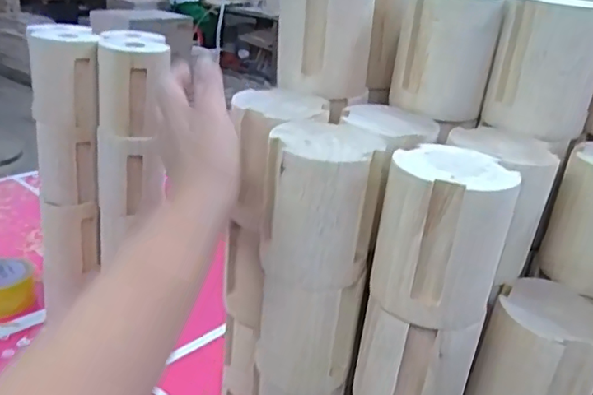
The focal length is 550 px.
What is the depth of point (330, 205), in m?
0.36
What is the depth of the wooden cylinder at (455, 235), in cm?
36.8
